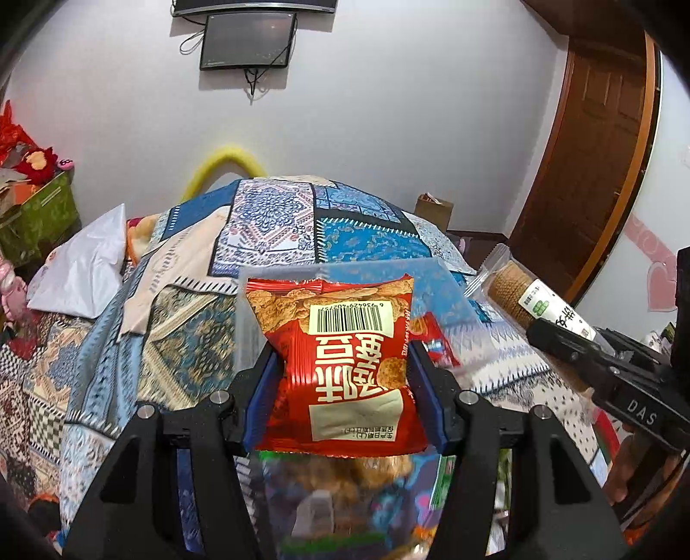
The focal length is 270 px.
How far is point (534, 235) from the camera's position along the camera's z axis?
5.508 feet

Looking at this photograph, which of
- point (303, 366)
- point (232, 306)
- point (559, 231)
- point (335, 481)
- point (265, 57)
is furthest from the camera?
point (559, 231)

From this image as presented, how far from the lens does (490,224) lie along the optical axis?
191.4cm

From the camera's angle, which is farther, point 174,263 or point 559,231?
point 559,231

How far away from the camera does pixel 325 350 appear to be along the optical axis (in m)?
0.096

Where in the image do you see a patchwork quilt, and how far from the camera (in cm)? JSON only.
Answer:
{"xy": [280, 224], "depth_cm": 45.9}

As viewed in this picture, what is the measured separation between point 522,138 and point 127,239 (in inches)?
89.91

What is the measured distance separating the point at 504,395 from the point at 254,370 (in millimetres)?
317

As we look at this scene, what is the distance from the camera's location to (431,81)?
1.075 m

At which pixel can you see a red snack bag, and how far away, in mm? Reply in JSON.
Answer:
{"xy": [340, 345], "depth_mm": 97}

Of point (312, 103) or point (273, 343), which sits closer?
point (273, 343)

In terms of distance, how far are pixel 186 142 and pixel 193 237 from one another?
94.5 cm

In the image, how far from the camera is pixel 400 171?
141.7 cm

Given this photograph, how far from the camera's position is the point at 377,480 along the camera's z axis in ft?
0.551

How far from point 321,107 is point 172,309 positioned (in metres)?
1.158

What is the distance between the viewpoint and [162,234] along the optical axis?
19.99 inches

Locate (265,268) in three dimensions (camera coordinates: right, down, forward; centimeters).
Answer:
(-12.0, -1.5, 38.6)

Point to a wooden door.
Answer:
[595, 142]

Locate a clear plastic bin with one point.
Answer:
[448,293]

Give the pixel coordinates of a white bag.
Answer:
[86, 267]

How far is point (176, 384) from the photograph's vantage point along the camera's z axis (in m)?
0.242

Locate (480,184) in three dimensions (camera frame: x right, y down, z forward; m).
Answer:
(0.950, -0.666, 1.618)
